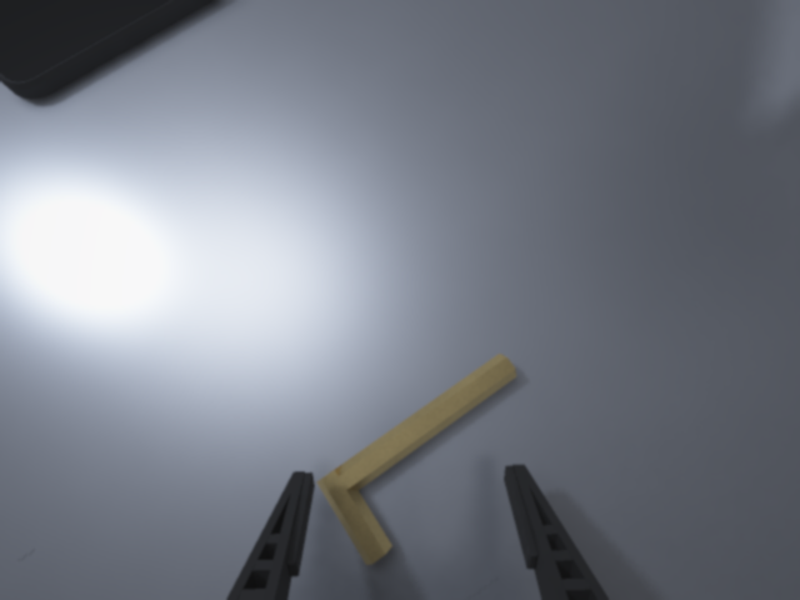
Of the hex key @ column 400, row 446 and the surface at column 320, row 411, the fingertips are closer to the hex key @ column 400, row 446.
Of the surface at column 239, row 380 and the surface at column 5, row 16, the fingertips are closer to the surface at column 239, row 380.
